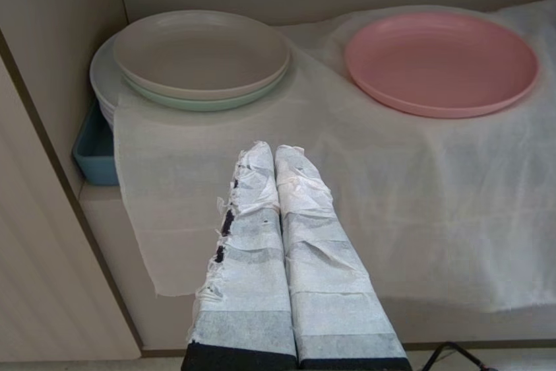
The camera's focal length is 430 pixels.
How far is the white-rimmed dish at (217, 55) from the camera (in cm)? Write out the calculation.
True size ≈ 19.8 cm
Endpoints: (114, 55), (289, 55)
Size in the image = 289 - 114 = 175 px
Distance = focal length · true size / size in the image = 430 · 19.8 / 175 = 48.7 cm
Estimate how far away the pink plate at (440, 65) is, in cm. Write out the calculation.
True size ≈ 20.0 cm
Endpoints: (347, 65), (537, 65)
Size in the image = 537 - 347 = 190 px
Distance = focal length · true size / size in the image = 430 · 20.0 / 190 = 45.3 cm
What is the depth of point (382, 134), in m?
0.434
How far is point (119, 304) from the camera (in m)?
0.566
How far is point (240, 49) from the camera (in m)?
0.519
